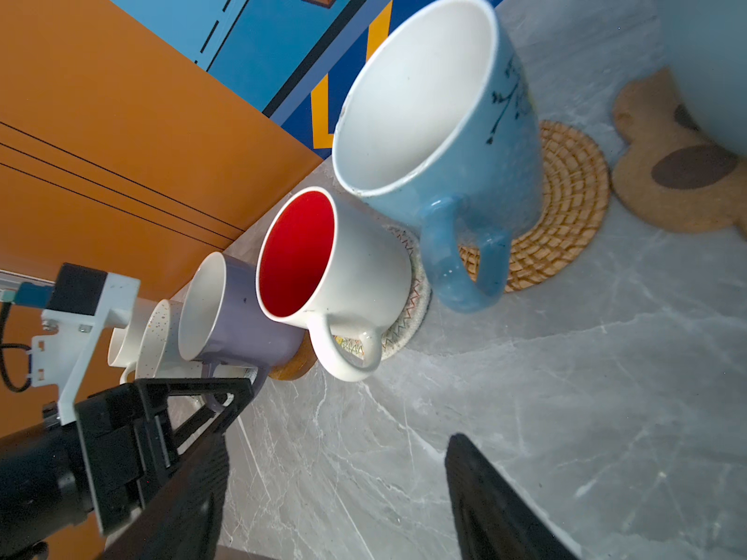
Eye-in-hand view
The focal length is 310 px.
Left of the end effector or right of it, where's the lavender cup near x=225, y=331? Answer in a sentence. Relative to the end effector, the lavender cup near x=225, y=331 falls on the left.
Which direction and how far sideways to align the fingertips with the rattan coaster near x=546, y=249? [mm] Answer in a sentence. Seen from the wrist camera, the rattan coaster near x=546, y=249 is offset from the fingertips by 115 mm right.
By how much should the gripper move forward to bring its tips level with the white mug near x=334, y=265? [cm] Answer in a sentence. The white mug near x=334, y=265 lies ahead of the gripper tips, along the gripper axis, by 10 cm.
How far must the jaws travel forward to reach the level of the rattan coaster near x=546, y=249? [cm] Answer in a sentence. The fingertips would draw level with the rattan coaster near x=546, y=249 after a forward move of 10 cm.
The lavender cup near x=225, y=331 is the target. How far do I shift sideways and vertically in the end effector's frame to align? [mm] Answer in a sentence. It's 84 mm left and 57 mm down in the gripper's frame.
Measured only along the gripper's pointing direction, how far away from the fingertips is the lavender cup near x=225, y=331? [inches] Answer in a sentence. The gripper's remaining advance to be level with the lavender cup near x=225, y=331 is 5 in.
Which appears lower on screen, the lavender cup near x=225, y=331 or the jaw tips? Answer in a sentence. The jaw tips are lower in the shot.
